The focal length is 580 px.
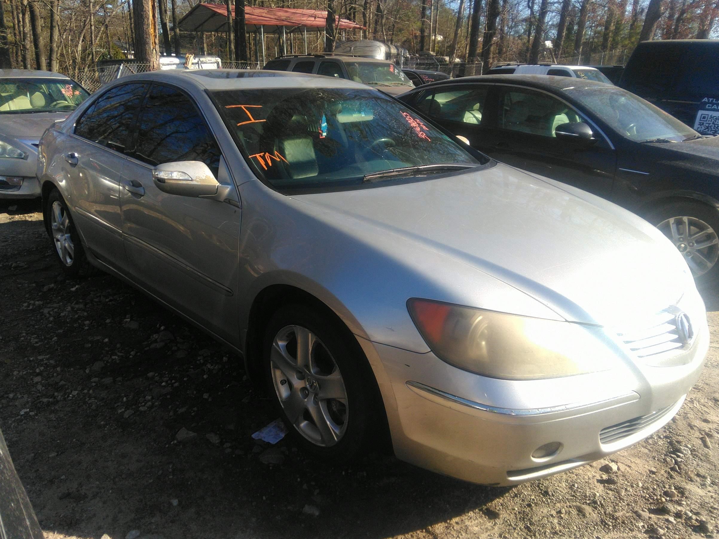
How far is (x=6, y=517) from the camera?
1107mm

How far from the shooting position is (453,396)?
1.93m

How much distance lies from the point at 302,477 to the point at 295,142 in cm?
165

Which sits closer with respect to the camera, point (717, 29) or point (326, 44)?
point (326, 44)

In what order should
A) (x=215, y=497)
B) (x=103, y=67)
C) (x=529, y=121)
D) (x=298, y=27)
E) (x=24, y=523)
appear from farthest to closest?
(x=298, y=27), (x=103, y=67), (x=529, y=121), (x=215, y=497), (x=24, y=523)

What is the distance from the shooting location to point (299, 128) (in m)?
3.10

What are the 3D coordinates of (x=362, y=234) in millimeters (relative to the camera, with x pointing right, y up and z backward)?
(11, 136, -2275)

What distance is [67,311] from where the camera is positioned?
4.01 meters

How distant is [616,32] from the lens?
38.0m

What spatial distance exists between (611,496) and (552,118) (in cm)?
394

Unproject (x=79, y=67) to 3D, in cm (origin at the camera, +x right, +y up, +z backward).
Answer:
(-1045, 755, -2135)

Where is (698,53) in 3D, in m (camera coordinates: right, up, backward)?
(4.34, 2.77, -7.46)

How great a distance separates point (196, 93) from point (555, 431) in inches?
98.2

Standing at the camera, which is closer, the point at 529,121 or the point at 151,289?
the point at 151,289

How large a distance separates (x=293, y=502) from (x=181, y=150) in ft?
6.29

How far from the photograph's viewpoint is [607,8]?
3144cm

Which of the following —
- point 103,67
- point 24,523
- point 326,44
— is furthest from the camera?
point 326,44

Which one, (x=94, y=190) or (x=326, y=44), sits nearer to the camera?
(x=94, y=190)

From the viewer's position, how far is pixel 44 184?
4.58 metres

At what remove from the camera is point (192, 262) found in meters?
3.00

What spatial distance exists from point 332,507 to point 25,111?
747 centimetres

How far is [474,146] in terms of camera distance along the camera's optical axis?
598 cm

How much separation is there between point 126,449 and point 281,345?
87 cm
